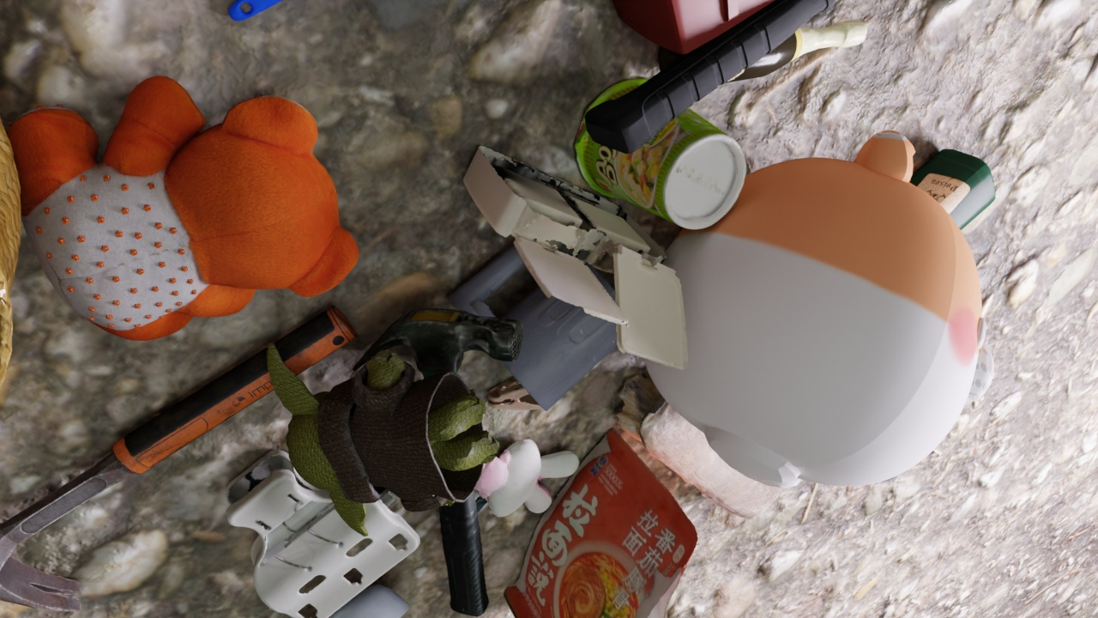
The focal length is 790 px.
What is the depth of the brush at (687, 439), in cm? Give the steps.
Opposite edges: (622, 386), (766, 510)
Physical size across the line of sight ≈ 20.0 cm
Apparent size = √((766 - 622)² + (510 - 386)²) = 190 px
Depth = focal length × physical size / apparent size = 790 × 20.0 / 190 = 83.2 cm
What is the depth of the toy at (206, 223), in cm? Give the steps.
Opposite edges: (33, 246), (323, 166)
Physical size across the line of sight ≈ 18.4 cm
Apparent size = √((323 - 33)² + (246 - 166)²) = 301 px
Depth = focal length × physical size / apparent size = 790 × 18.4 / 301 = 48.3 cm
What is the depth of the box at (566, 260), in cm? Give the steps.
Opposite edges: (464, 174), (687, 339)
Physical size across the line of sight ≈ 19.5 cm
Apparent size = √((687 - 464)² + (339 - 174)²) = 277 px
Depth = focal length × physical size / apparent size = 790 × 19.5 / 277 = 55.6 cm
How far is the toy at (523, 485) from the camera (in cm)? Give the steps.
Opposite edges: (482, 469), (577, 468)
Physical size across the line of sight ≈ 8.9 cm
Apparent size = √((577 - 482)² + (469 - 468)²) = 95 px
Depth = focal length × physical size / apparent size = 790 × 8.9 / 95 = 74.0 cm
